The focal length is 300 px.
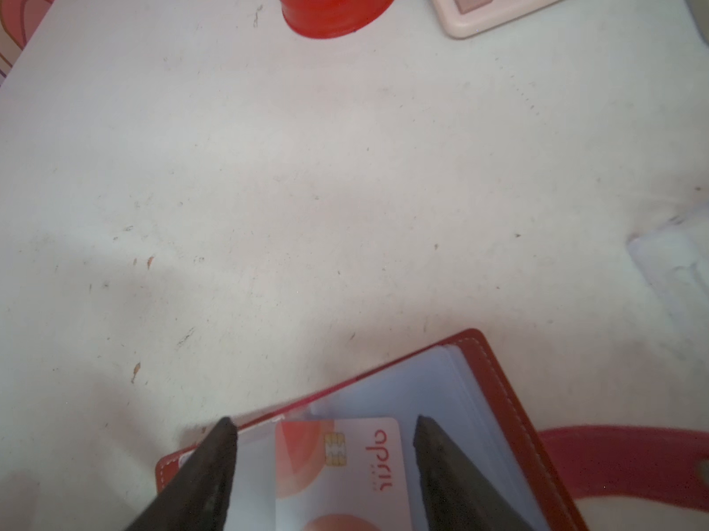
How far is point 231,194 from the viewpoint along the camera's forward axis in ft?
0.61

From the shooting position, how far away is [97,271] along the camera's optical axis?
7.33 inches

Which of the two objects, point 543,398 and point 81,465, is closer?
point 543,398

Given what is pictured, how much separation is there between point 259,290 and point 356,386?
0.235ft

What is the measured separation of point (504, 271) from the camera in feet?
0.47

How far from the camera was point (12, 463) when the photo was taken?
155mm

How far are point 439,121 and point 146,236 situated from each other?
19.7 centimetres

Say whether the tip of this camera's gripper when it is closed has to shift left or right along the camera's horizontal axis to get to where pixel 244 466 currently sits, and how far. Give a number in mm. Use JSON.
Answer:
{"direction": "left", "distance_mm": 37}

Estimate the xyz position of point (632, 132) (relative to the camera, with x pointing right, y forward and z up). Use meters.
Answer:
(0.128, 0.154, 0.058)

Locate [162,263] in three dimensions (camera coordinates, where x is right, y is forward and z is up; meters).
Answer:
(-0.123, 0.178, 0.001)

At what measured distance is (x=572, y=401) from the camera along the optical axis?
0.13 meters

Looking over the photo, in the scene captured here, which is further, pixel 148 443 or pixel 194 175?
pixel 194 175

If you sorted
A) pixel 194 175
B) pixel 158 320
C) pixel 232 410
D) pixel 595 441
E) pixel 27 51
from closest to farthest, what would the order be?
pixel 595 441 < pixel 232 410 < pixel 158 320 < pixel 194 175 < pixel 27 51

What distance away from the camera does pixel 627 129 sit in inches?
6.11

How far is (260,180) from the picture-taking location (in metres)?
0.18

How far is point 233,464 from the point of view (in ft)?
0.29

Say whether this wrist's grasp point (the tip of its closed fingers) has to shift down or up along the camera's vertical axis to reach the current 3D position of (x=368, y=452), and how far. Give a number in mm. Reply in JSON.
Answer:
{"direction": "down", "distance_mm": 21}

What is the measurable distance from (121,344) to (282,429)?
11.8 cm

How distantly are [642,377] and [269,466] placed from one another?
0.15 m

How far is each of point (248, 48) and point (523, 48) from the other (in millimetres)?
187

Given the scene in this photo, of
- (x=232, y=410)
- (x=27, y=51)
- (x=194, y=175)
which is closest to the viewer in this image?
(x=232, y=410)

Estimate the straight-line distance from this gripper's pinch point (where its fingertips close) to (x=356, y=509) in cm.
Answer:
4.8

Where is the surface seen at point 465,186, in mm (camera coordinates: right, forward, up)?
(56, 160, 38)

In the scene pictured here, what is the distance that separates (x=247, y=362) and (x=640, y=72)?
0.779 feet

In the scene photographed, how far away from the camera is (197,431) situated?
14.4cm

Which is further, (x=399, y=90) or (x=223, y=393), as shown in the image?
(x=399, y=90)

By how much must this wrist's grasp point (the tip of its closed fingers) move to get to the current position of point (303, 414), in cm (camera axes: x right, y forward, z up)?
(-1.2, 3.9, -1.3)
